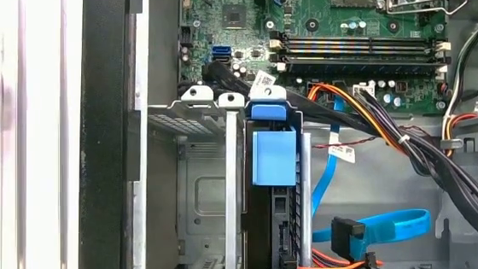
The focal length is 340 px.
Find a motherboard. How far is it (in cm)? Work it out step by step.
Pixel: (295, 14)
Endpoints: (180, 30), (445, 30)
Apparent size = 445 - 180 = 265 px
Physical size ≈ 24.1 cm
Distance from the camera = focal length * physical size / apparent size = 340 * 24.1 / 265 = 30.9 cm
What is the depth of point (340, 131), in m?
0.27
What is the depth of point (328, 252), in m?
0.32
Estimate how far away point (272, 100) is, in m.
0.16
